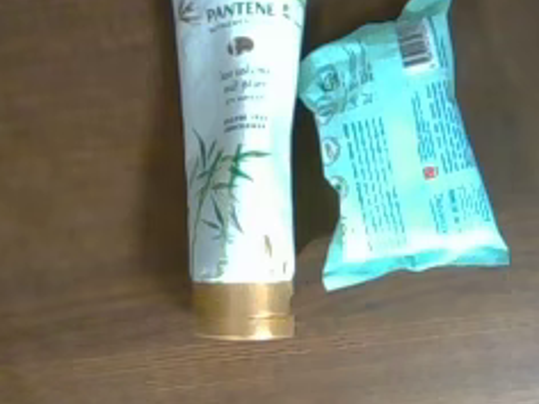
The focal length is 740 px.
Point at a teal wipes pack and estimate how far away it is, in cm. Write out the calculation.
Position in the image: (380, 94)
Edge pixels: (381, 23), (417, 271)
Apparent size = sqrt((417 - 381)^2 + (271 - 23)^2) = 251 px
Actual size: about 11.2 cm
Distance from the camera = focal length * actual size / apparent size = 740 * 11.2 / 251 = 33.0 cm
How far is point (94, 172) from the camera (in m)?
0.37
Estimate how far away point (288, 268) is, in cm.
33.1
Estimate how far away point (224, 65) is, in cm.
32.2
